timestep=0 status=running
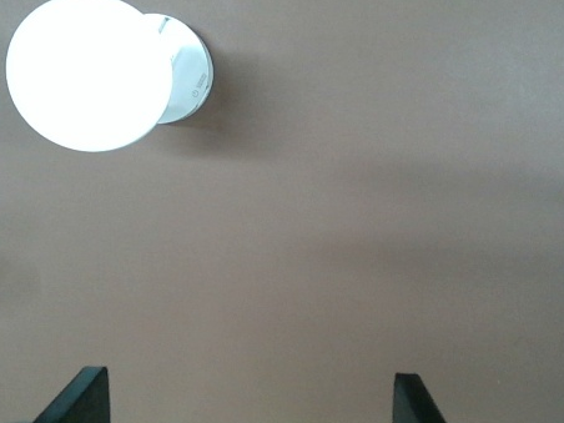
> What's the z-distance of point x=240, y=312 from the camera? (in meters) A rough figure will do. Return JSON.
{"answer_m": 0.64}
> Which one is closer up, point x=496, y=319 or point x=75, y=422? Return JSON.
{"answer": "point x=75, y=422"}
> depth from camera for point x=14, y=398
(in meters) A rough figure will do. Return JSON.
{"answer_m": 0.66}
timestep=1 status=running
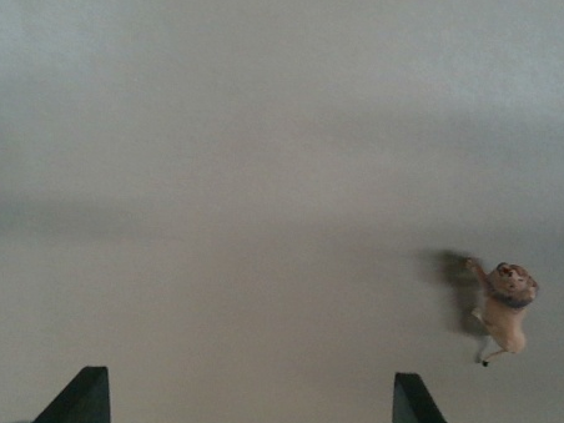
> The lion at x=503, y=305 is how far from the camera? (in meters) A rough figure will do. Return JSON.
{"answer_m": 0.39}
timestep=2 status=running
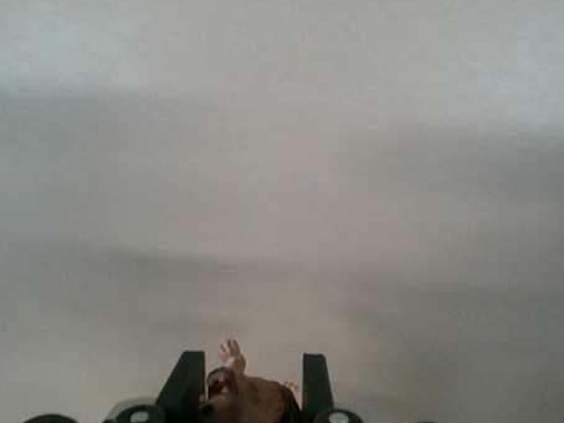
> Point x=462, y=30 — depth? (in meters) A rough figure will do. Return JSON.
{"answer_m": 0.23}
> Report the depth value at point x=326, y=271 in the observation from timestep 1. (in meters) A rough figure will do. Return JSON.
{"answer_m": 0.43}
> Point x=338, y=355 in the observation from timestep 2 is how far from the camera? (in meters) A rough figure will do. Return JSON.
{"answer_m": 0.27}
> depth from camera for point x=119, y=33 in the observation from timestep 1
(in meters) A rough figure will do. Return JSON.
{"answer_m": 0.37}
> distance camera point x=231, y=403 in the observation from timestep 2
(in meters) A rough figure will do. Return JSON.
{"answer_m": 0.13}
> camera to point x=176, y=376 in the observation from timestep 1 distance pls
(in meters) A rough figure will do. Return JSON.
{"answer_m": 0.45}
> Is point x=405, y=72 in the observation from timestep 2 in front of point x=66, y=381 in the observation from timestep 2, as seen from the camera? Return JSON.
{"answer": true}
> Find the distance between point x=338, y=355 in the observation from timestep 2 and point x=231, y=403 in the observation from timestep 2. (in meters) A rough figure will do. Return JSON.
{"answer_m": 0.15}
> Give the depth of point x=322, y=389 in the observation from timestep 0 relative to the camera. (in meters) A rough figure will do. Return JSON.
{"answer_m": 0.66}
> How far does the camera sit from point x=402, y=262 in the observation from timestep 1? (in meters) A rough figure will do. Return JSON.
{"answer_m": 0.43}
